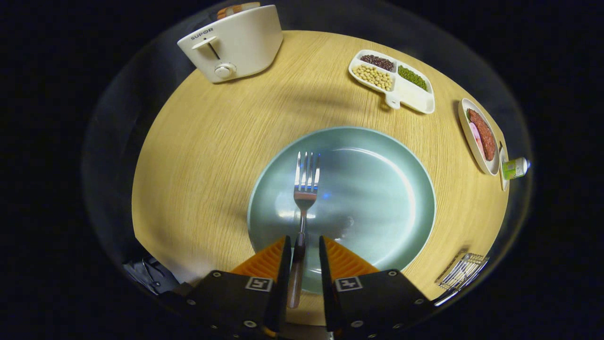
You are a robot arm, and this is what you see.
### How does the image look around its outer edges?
dark, with fisheye distortion

### In terms of depth, which comes first from the camera: the surface at column 229, row 69 or the surface at column 188, row 137?
The surface at column 229, row 69

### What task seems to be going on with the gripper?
picking up or placing a fork

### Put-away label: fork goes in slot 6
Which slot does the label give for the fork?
slot 6

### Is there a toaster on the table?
yes, a white one

